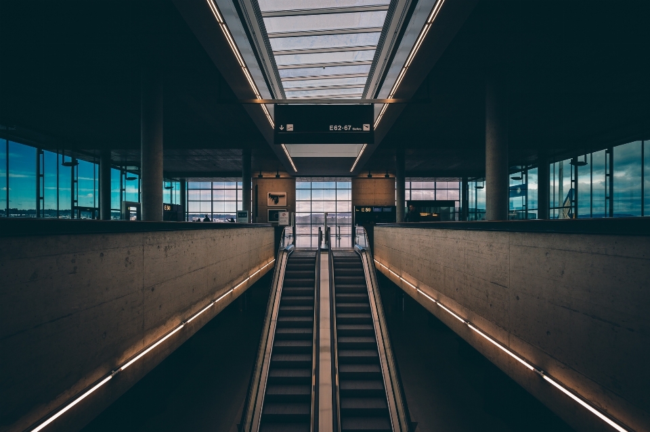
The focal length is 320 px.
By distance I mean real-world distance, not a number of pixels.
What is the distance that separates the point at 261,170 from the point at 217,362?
17.0m

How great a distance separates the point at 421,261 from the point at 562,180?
683 inches

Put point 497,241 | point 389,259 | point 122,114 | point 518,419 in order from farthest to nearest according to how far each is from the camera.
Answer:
point 389,259 > point 122,114 > point 518,419 > point 497,241

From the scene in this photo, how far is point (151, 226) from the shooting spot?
5.46m

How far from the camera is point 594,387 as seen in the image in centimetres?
357

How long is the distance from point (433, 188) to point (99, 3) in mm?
31018

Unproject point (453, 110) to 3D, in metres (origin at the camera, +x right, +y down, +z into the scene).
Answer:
(4.56, -3.75, 11.41)

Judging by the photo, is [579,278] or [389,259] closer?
[579,278]

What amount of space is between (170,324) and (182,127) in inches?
396

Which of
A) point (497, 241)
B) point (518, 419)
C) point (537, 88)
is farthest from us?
point (537, 88)

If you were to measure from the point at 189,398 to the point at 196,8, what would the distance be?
862 cm

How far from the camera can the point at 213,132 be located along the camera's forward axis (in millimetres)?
14445

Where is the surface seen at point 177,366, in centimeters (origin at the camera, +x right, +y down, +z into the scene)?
(-424, 433, 924)

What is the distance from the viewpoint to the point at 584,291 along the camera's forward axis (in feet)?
12.3

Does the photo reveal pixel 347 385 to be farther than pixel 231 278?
No

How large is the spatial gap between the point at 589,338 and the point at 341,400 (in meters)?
5.36

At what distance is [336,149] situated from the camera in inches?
744

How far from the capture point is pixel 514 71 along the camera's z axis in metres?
8.62

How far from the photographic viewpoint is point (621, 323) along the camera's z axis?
3.25 meters

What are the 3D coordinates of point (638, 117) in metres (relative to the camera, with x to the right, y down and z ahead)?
(12.74, -3.98, 13.03)

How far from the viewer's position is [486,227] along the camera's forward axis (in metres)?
6.08

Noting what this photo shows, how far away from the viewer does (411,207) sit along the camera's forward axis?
23.9 m

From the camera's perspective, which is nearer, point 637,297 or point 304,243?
point 637,297
